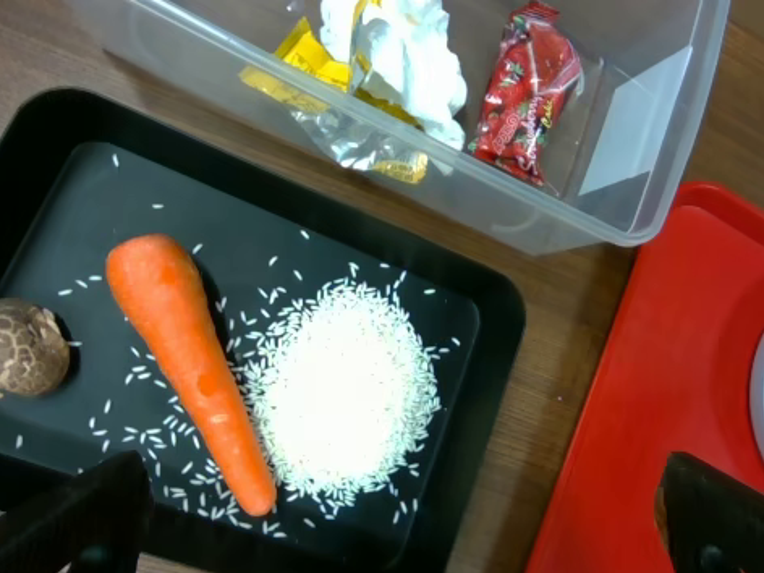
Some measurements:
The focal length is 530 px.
Q1. how do i move the hand so it points straight at the white tissue @ (x=416, y=80), left/right and up/down
A1. 0.5 centimeters right, then 5.1 centimeters up

Q2. In the image from the wrist camera, what shift lines the gripper up on the red wrapper @ (x=534, y=75)?
A2. 7.7 centimeters right, then 5.1 centimeters up

Q3. Please find the distance between the carrot @ (x=154, y=280) and the gripper's fingertips.
A3. About 19.4 centimeters

Q4. In gripper-forward terms, how far away is the red wrapper @ (x=534, y=75) from the tips?
A4. About 27.4 centimeters

Q5. Along the line the hand is pointing, how far ahead of the fingertips does the white tissue @ (x=416, y=80) lie?
A5. About 23.9 centimeters

